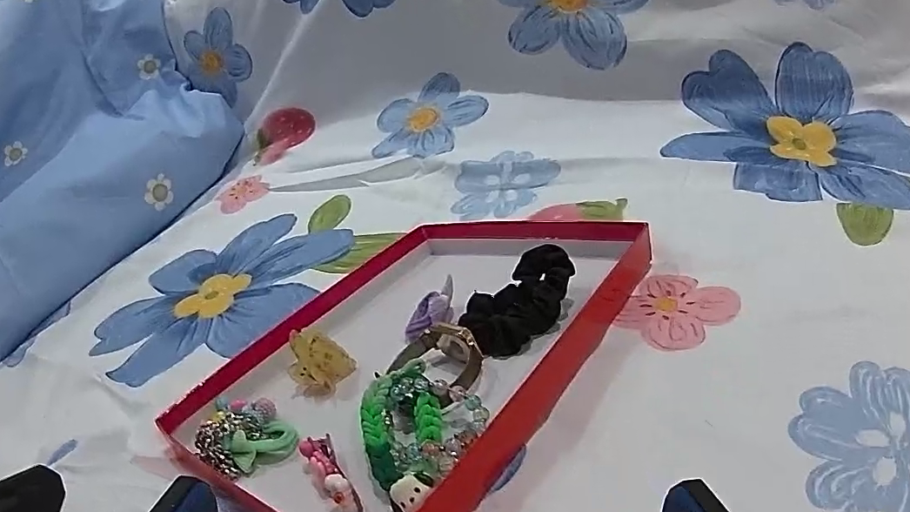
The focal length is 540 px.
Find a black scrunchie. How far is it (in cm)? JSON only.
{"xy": [504, 320], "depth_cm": 30.9}
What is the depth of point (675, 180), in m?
0.417
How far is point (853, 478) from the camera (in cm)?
16.8
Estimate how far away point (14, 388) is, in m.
0.433
